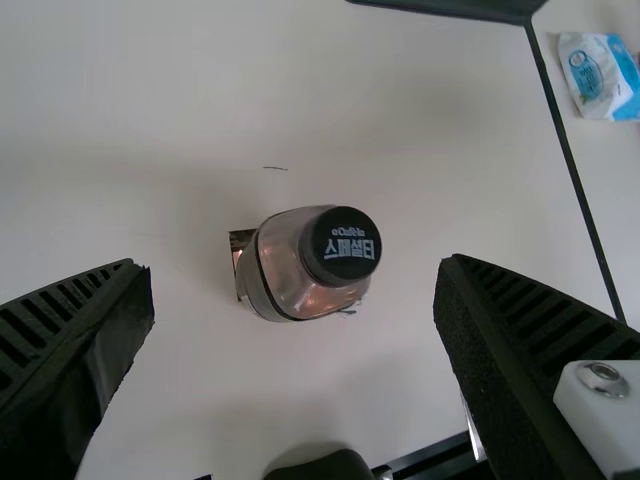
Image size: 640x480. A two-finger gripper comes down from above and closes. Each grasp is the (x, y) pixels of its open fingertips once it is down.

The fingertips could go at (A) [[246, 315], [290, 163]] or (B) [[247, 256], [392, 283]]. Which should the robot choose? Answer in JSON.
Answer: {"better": "B", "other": "slips"}

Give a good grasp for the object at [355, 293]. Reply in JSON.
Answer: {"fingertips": [[289, 335], [347, 193]]}

